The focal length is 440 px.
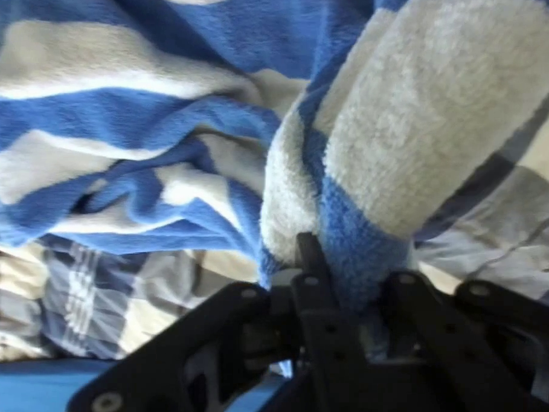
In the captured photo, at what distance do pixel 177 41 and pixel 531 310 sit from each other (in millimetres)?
341

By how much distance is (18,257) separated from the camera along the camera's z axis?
652mm

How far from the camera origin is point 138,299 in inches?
25.52

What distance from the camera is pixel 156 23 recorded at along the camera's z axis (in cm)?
36.4

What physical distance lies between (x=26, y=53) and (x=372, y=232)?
33.6cm

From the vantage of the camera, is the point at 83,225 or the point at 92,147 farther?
the point at 83,225

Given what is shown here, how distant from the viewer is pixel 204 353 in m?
0.097

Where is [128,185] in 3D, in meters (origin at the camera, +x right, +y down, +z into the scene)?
(-0.151, -0.022, 0.452)

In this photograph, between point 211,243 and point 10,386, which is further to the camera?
point 10,386

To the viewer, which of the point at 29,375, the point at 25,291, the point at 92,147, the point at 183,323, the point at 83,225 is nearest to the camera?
the point at 183,323

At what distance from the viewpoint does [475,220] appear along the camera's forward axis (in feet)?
1.502

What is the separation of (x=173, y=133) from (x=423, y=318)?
1.115 feet

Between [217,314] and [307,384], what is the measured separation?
30mm

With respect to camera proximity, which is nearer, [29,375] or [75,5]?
[75,5]

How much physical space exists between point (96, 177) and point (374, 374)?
0.416 meters

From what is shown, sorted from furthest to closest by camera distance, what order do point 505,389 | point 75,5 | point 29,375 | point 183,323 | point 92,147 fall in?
point 29,375
point 92,147
point 75,5
point 183,323
point 505,389

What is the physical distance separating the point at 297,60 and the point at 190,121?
0.358 ft

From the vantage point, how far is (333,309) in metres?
0.108

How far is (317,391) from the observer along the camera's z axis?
79mm

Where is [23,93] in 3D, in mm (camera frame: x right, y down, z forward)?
(-214, -96, 371)

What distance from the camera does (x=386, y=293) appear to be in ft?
0.420

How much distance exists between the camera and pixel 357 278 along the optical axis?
139 millimetres

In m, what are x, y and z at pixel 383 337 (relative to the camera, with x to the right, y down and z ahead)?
(0.032, 0.039, 0.132)
